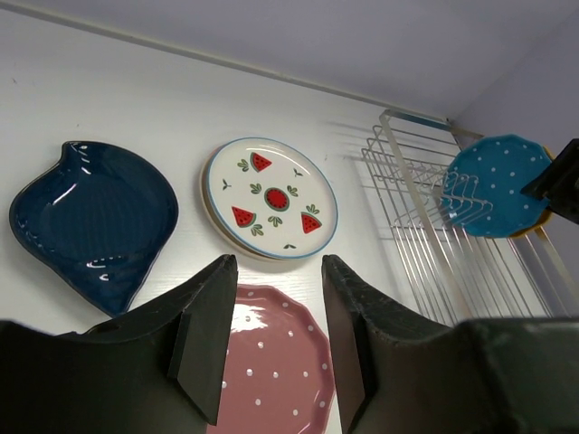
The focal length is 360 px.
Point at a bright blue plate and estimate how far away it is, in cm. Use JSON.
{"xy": [491, 171], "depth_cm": 65.8}
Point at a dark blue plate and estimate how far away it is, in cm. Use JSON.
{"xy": [97, 217], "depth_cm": 38.2}
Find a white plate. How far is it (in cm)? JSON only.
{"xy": [270, 194], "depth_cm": 51.5}
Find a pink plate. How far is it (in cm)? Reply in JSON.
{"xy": [278, 377], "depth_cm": 39.7}
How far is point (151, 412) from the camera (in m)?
0.067
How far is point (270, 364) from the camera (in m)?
0.401
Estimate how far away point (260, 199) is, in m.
0.502
